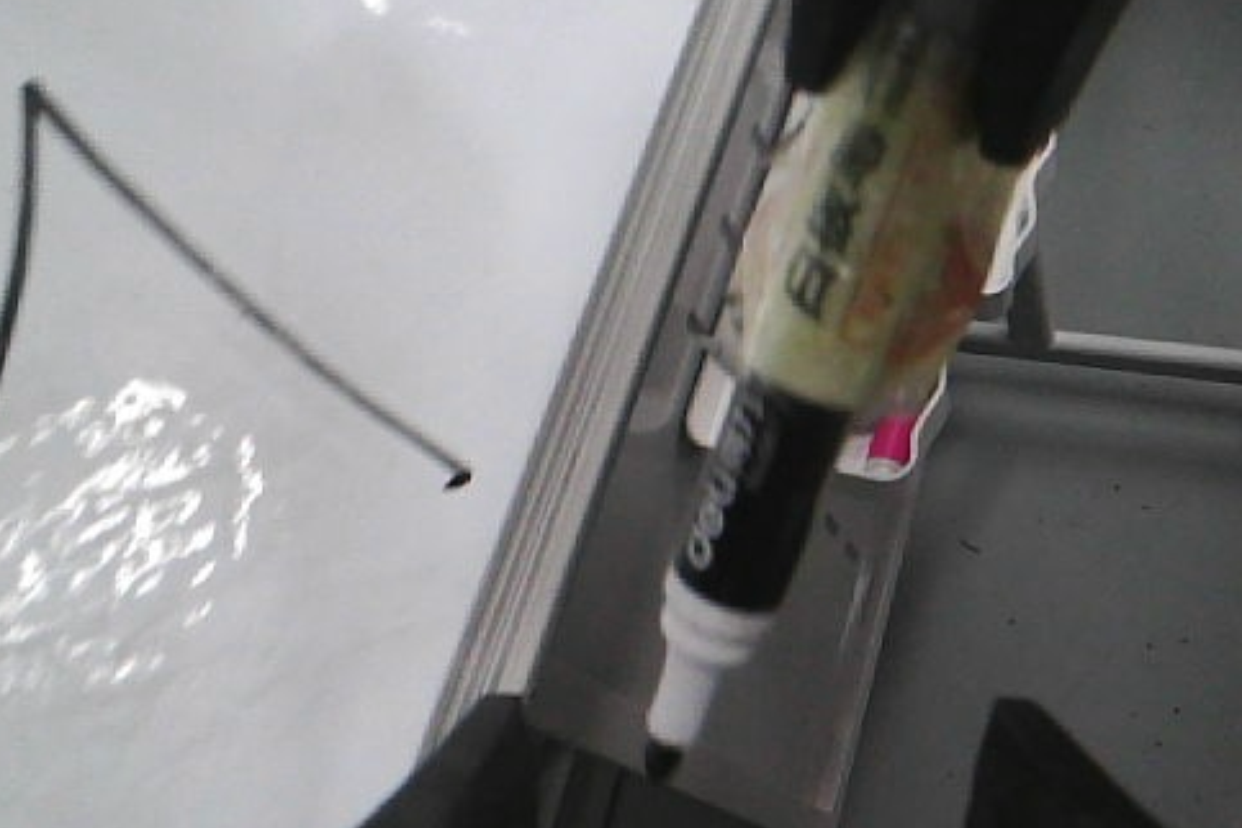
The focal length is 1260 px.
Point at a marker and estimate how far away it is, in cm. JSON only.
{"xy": [867, 248], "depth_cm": 13.4}
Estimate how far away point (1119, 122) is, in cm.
126.0
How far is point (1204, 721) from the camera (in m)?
1.011
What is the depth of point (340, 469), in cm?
26.9
